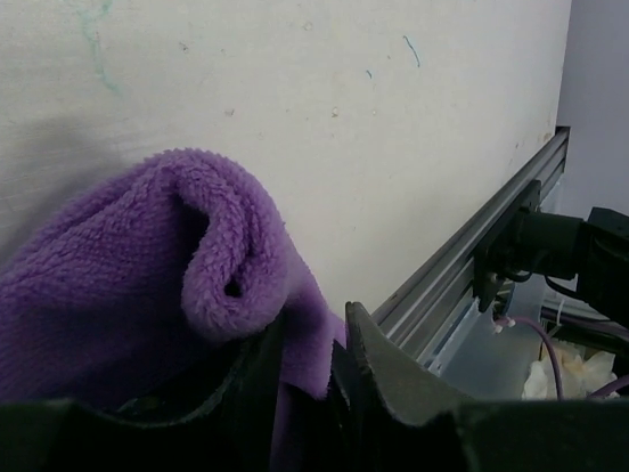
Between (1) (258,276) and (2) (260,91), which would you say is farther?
(2) (260,91)

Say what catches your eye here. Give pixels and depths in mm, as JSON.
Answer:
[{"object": "purple towel", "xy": [138, 254], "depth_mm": 101}, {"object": "metal rail", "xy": [468, 266], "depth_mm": 369}]

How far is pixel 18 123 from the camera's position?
95 millimetres

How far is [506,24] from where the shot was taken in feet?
1.098

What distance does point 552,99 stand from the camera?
20.85 inches

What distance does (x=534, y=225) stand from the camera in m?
0.422

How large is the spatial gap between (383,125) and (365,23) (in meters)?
0.048

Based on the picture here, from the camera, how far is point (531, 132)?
0.476 m

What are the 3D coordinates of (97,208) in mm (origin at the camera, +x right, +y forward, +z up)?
(-47, 99, 6)

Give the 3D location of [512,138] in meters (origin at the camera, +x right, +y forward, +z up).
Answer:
(0.189, 0.413, 0.093)

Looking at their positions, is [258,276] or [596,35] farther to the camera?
[596,35]

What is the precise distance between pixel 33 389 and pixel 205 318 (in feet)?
0.127

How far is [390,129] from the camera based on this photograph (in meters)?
0.221

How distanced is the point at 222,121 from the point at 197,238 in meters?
0.045

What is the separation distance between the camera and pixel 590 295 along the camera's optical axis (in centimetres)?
39.5

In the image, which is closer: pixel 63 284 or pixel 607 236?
pixel 63 284

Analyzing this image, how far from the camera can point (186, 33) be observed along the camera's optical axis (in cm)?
12.1

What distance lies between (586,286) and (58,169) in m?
0.433
